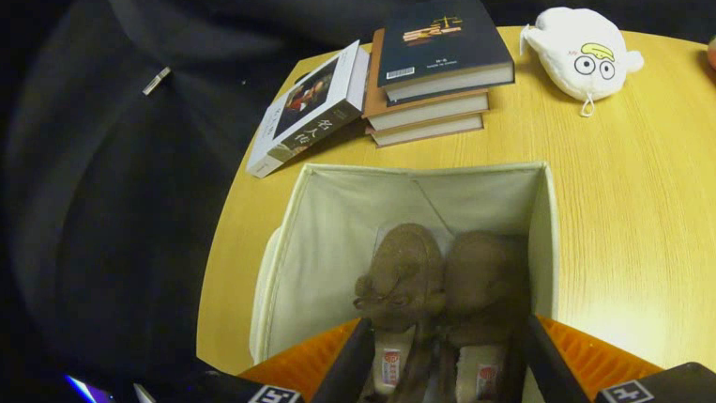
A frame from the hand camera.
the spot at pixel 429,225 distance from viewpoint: 29.7 centimetres
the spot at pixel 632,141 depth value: 28.6 centimetres
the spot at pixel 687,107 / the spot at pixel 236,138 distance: 119.1 centimetres
